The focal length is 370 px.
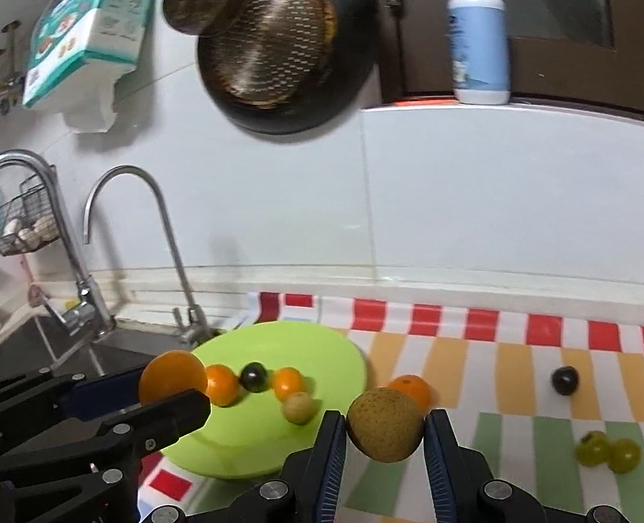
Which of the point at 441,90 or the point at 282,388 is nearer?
the point at 282,388

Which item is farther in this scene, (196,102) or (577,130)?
(196,102)

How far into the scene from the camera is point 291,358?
386 millimetres

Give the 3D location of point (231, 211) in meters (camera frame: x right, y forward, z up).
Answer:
(-0.125, 0.492, 0.070)

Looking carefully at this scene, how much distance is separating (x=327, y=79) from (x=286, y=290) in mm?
269

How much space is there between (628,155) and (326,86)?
0.318m

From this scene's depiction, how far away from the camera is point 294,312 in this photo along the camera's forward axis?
478mm

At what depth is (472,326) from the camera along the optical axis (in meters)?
0.384

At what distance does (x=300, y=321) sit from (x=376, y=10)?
358 millimetres

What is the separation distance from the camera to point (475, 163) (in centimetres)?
34.9

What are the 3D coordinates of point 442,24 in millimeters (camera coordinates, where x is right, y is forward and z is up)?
(125, 356, 291)

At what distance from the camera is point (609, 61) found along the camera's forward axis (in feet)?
0.941

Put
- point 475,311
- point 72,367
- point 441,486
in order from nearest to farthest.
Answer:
point 441,486 → point 475,311 → point 72,367

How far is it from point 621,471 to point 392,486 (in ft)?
0.593

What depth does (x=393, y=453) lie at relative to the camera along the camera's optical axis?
0.341ft

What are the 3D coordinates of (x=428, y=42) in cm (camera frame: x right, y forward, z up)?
(11.2, 37.3, 27.0)

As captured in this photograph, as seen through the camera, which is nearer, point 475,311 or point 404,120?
point 404,120

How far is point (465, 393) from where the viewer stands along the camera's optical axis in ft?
0.983

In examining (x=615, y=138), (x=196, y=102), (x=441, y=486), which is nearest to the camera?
(x=441, y=486)

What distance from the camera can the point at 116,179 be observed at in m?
0.560

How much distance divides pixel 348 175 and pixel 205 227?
0.234 m

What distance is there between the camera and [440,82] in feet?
1.271

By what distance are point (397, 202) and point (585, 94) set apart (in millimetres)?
269
